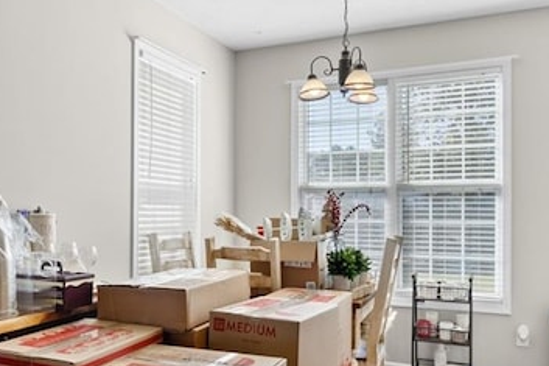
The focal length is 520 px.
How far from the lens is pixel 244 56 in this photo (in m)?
4.99

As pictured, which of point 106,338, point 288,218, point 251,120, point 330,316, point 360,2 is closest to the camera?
point 106,338

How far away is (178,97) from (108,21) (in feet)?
2.86

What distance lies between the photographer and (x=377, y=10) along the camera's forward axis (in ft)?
13.4

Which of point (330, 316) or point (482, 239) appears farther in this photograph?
point (482, 239)

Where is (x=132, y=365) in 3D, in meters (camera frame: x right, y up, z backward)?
(-0.36, -0.46, -1.28)

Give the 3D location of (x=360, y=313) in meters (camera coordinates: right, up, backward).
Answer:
(0.44, -0.68, -2.71)

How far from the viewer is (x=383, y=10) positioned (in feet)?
13.4

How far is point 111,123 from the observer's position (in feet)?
10.9

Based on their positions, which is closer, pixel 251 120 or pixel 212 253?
pixel 212 253

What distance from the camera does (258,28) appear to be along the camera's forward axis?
14.6 ft

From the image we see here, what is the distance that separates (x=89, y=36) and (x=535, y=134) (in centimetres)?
321

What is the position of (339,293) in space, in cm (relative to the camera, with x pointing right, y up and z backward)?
(28, -48, -224)

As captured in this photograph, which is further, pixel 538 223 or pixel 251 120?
pixel 251 120

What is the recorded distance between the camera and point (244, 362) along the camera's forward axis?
1.35m

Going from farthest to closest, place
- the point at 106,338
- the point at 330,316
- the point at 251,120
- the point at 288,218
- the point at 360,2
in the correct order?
the point at 251,120
the point at 360,2
the point at 288,218
the point at 330,316
the point at 106,338

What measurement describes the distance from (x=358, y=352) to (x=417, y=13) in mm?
2553

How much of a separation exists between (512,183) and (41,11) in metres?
3.42

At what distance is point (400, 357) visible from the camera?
4239 mm

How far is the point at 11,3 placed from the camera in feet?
8.59

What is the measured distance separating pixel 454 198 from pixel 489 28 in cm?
130

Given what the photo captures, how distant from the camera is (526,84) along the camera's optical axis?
4105mm

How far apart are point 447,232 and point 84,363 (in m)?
3.51
